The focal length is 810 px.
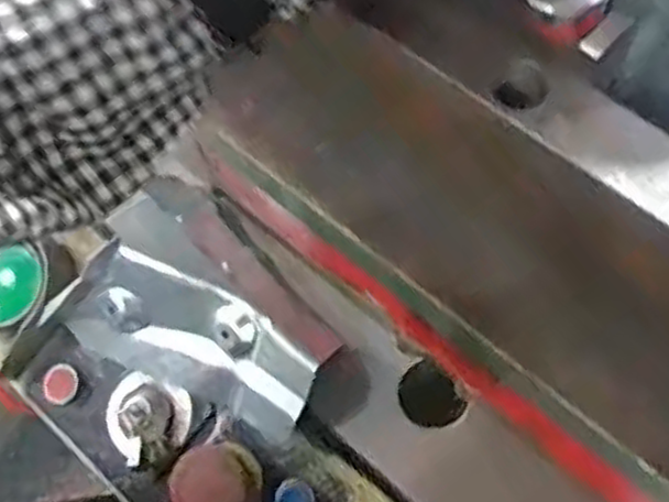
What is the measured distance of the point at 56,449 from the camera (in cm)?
127.7

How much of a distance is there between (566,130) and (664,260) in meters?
0.106

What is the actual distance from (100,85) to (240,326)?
291 millimetres

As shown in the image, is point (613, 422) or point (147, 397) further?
point (147, 397)

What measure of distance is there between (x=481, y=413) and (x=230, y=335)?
18.5cm

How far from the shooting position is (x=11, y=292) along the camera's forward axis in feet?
2.365

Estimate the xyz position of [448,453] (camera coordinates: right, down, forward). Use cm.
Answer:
(7.9, 14.0, 56.0)

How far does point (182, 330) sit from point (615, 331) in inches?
12.11

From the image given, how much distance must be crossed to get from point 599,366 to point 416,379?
0.562ft

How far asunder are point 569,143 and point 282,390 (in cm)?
29.3

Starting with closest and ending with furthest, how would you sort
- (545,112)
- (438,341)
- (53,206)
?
(53,206), (545,112), (438,341)

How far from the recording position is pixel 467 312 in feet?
1.489

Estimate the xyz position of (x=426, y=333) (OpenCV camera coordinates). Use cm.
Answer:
(5.9, 5.3, 51.9)

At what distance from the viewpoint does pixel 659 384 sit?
429mm

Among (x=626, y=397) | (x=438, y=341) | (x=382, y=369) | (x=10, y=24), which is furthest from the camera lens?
(x=382, y=369)

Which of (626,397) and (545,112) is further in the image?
(626,397)

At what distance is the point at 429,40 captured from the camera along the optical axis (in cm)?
42.1

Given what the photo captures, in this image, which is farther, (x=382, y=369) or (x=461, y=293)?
(x=382, y=369)

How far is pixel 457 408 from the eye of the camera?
0.568m

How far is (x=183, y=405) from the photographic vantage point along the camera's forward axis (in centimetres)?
61.1

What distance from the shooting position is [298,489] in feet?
1.895

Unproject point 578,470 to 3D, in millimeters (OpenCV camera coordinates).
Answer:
(150, 135, 493)

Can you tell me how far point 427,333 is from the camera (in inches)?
20.44
